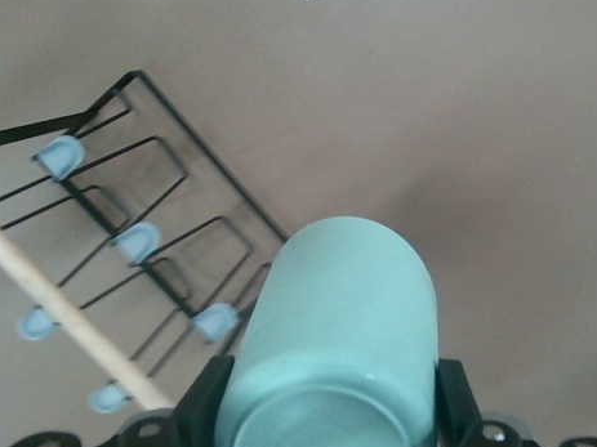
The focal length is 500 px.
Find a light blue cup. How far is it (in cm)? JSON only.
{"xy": [326, 416], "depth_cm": 12.0}
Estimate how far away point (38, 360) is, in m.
0.535
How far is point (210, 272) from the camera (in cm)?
48.1
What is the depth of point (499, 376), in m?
0.489
